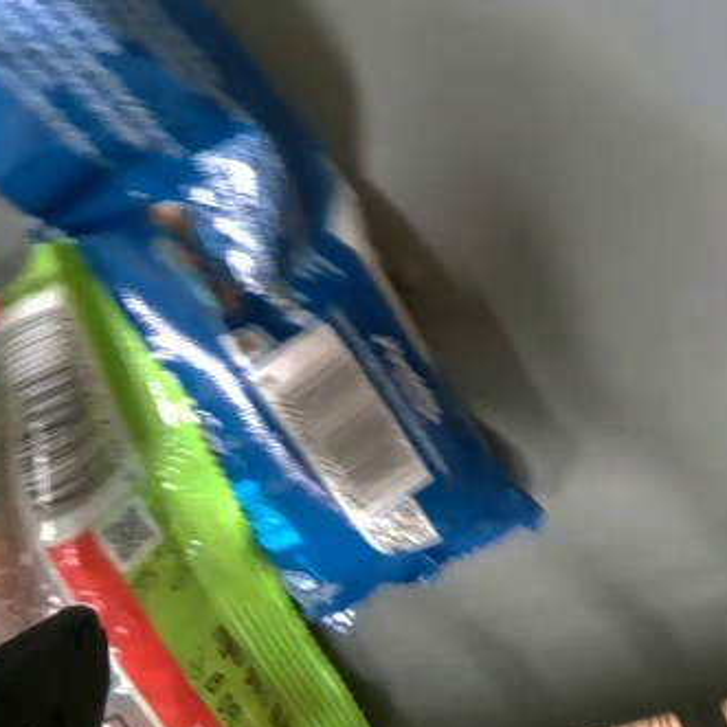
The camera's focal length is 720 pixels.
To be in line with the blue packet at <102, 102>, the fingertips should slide 5.5 centimetres to the left.
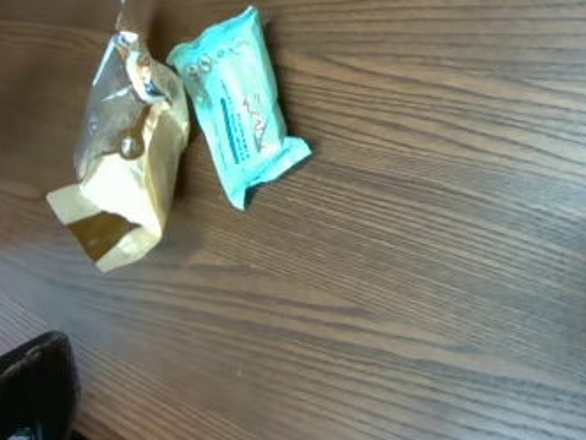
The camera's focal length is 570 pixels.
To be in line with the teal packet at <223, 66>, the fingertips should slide 9.2 centimetres to the left.
